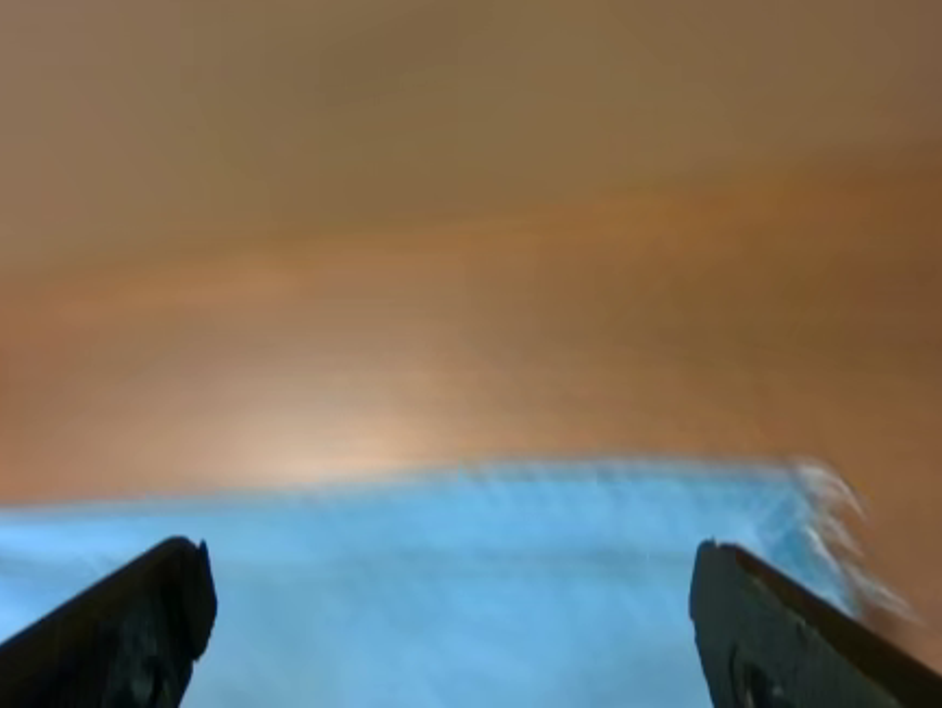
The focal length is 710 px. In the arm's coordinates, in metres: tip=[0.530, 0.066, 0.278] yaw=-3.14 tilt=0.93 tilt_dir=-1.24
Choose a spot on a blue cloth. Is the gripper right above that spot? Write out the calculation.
Blue cloth: pixel (480, 587)
Where the gripper would land: (696, 620)
Gap right in the picture ≈ -0.113 m
Gap up in the picture ≈ 0.018 m
Picture right, in the arm's axes = (cos(yaw), sin(yaw)) = (cos(-3.14), sin(-3.14)) = (-1.000, -0.002)
Picture up, in the arm's axes = (-sin(yaw), cos(yaw)) = (0.002, -1.000)
Move = gap right * picture right + gap up * picture up = -0.113 * (-1.000, -0.002) + 0.018 * (0.002, -1.000) = (0.113, -0.018) m
Goal = tip + move = (0.530, 0.066) + (0.113, -0.018) = (0.643, 0.048) m
Distance to move = sqrt(0.113^2 + (-0.018)^2) = 0.114 m
Lined up (within 0.02 m)? 0.114 >= 0.02, so no
